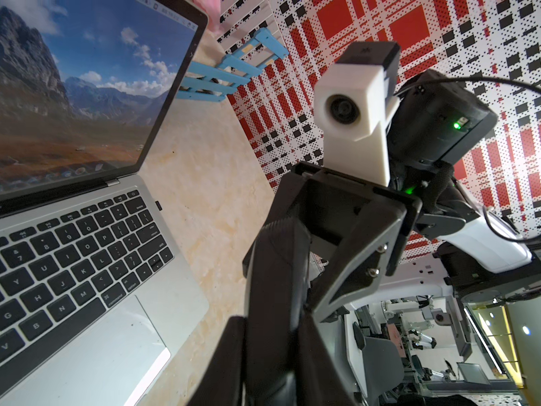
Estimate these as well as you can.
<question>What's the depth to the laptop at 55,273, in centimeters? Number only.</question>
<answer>20.7</answer>
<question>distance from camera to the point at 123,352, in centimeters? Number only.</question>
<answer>23.6</answer>
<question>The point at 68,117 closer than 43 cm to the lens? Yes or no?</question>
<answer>yes</answer>
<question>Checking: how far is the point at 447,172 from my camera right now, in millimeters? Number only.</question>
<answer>209</answer>
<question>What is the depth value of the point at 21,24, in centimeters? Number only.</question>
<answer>11.9</answer>
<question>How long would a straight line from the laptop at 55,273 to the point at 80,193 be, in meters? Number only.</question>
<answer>0.081</answer>
